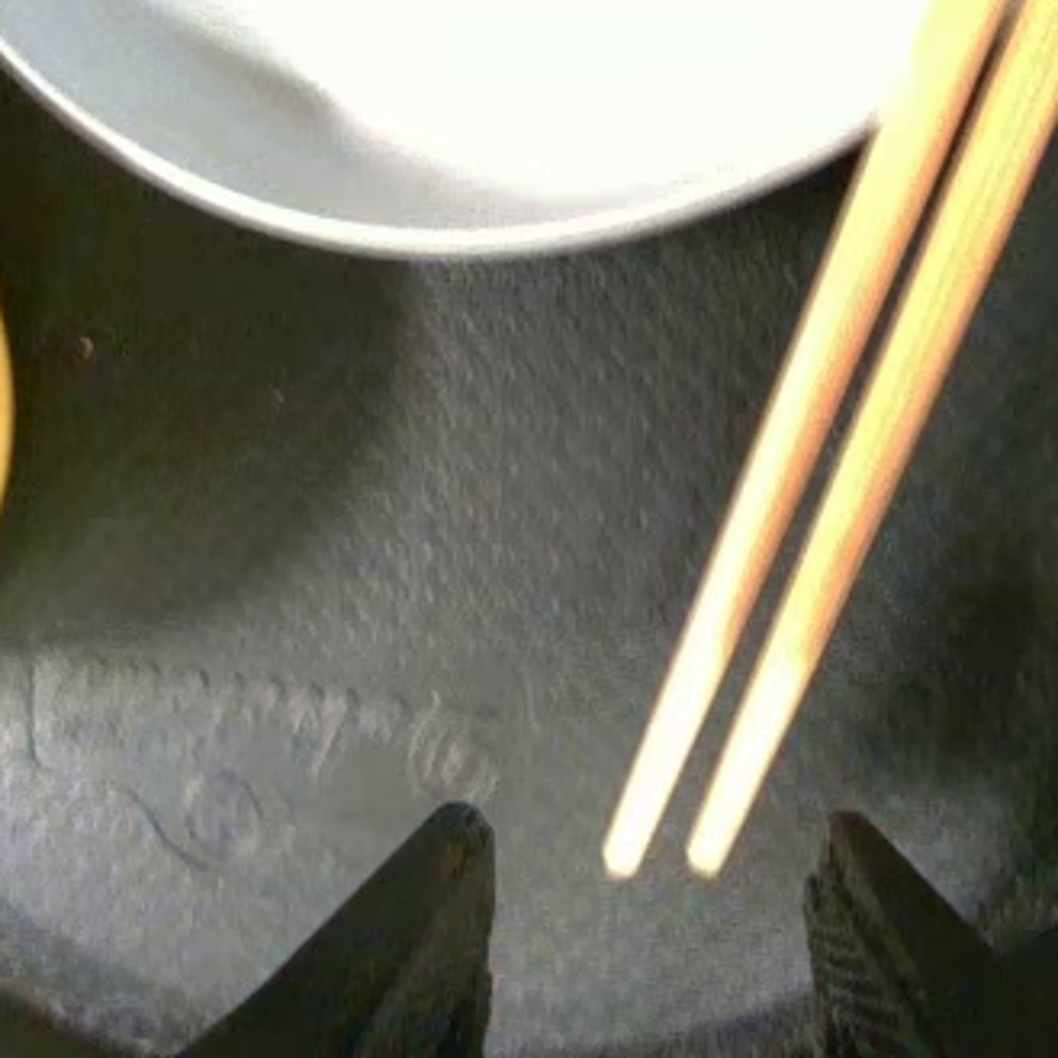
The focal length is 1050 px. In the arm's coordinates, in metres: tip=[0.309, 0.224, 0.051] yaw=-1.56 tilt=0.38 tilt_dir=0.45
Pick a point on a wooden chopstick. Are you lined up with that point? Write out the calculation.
Wooden chopstick: pixel (776, 689)
Spot straight below the gripper: (710, 686)
Gap right in the image ~ 0.009 m
Gap up in the image ~ 0.000 m
Image right, in the arm's axes = (cos(yaw), sin(yaw)) = (cos(-1.56), sin(-1.56)) = (0.011, -1.000)
Image up, in the arm's axes = (-sin(yaw), cos(yaw)) = (1.000, 0.011)
Move = gap right * image right + gap up * image up = 0.009 * (0.011, -1.000) + 0.000 * (1.000, 0.011) = (0.000, -0.009) m
New position = tip + move = (0.309, 0.224) + (0.000, -0.009) = (0.309, 0.215) m
Length of the move = sqrt(0.000**2 + (-0.009)**2) = 0.009 m
Lined up (within 0.02 m)? 0.009 < 0.02, so yes
